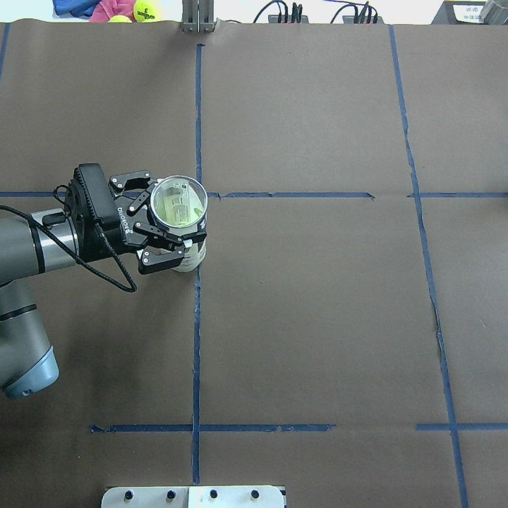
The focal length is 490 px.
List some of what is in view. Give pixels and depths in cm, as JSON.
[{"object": "background black cables", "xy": [296, 15], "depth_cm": 110.6}, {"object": "background yellow tennis ball", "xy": [143, 10], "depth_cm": 112.2}, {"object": "blue cloth in background", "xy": [62, 8], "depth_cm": 117.6}, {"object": "pink cloth in background", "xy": [106, 9], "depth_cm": 115.9}, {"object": "grey metal post", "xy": [197, 15], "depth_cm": 99.1}]
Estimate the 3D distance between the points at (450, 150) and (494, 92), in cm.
17.3
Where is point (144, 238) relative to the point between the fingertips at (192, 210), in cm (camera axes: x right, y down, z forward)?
-6.2, 4.1, -5.5
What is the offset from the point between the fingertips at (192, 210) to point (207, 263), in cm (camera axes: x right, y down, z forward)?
2.0, 7.8, 15.2
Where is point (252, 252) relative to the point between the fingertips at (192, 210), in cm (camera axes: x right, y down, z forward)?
9.8, 5.9, 15.8
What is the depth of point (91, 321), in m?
0.817
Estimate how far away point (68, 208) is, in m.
0.584
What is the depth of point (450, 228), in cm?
87.6
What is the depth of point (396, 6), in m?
1.203
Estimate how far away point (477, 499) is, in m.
0.728
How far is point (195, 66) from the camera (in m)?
1.000
